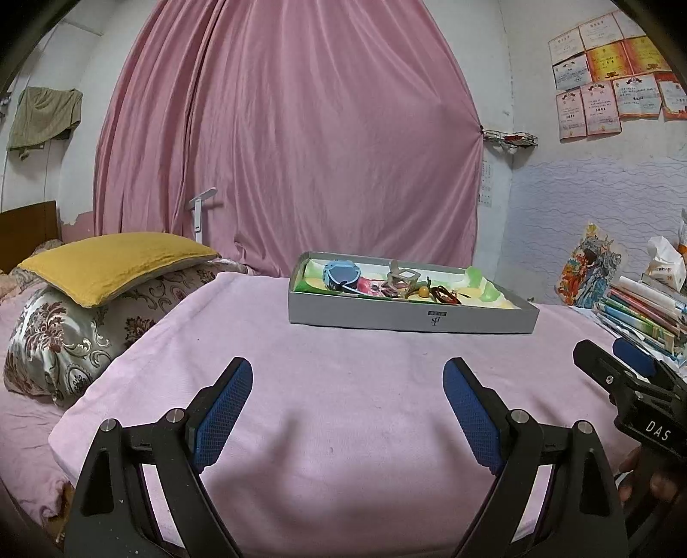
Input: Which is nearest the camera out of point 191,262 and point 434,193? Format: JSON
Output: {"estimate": "point 191,262"}
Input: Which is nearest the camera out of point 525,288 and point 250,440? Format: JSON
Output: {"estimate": "point 250,440"}
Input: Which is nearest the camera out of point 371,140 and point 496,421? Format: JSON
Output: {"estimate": "point 496,421"}
